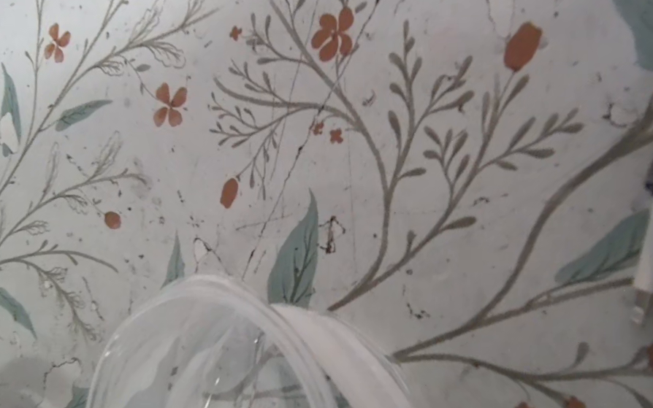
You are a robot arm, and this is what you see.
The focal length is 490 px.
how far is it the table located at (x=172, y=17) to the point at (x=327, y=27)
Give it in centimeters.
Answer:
approx. 6 centimeters
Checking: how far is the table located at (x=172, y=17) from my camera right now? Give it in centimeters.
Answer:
approx. 16 centimeters
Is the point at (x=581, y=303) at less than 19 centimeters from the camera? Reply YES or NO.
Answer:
YES
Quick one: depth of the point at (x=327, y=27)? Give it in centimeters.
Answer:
approx. 13 centimeters
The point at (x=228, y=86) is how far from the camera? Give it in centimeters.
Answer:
approx. 15 centimeters
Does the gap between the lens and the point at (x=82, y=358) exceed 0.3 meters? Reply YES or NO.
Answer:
NO
